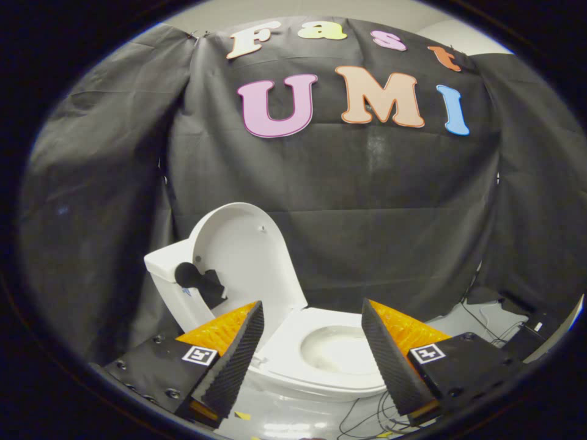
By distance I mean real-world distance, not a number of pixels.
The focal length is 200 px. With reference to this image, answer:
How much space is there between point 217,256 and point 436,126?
3.098ft

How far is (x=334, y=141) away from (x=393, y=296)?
815 millimetres

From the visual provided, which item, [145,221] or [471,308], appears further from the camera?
[471,308]

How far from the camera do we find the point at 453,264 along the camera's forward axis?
2.393 ft

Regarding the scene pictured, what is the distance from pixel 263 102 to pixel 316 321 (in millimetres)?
889

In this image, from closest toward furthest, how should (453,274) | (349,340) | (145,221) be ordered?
(349,340) → (145,221) → (453,274)

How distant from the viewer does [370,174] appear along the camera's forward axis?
69.6 centimetres

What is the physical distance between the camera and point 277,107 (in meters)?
0.645

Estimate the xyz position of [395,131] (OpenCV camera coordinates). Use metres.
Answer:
(0.375, -0.396, 0.624)

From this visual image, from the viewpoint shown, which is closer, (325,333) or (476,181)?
(325,333)

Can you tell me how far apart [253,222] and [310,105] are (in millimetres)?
527

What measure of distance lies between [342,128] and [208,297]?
71.5 cm

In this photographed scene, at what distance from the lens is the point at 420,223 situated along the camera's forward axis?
73.1cm

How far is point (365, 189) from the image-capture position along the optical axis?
714 mm

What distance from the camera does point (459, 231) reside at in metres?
0.719

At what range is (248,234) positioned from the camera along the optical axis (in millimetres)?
507

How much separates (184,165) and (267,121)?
38.2 cm

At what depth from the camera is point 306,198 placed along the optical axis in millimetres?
744

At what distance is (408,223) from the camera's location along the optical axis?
2.413 ft

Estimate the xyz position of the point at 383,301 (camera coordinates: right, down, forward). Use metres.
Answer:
(0.412, 0.438, 0.793)

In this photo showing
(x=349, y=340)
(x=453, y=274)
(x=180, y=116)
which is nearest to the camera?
(x=349, y=340)

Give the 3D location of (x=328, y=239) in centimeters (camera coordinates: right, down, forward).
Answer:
(13.6, 8.6, 76.8)

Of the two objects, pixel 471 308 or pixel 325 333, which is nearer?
pixel 325 333
